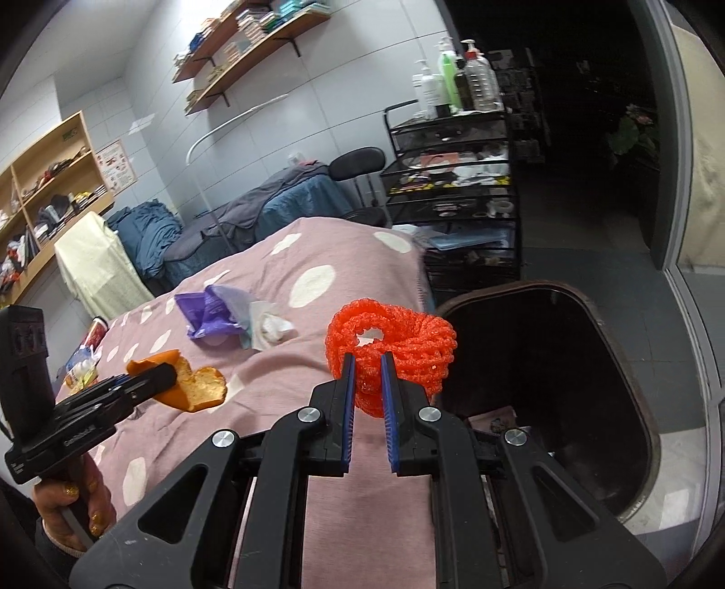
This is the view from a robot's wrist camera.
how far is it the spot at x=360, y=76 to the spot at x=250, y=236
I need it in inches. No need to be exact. 35 in
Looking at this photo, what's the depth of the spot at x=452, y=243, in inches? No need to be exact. 28 in
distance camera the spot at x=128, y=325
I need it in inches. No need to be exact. 27 in
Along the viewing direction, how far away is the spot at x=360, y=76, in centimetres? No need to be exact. 102 cm
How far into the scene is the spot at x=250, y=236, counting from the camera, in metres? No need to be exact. 1.02 m
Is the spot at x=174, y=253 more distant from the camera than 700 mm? Yes
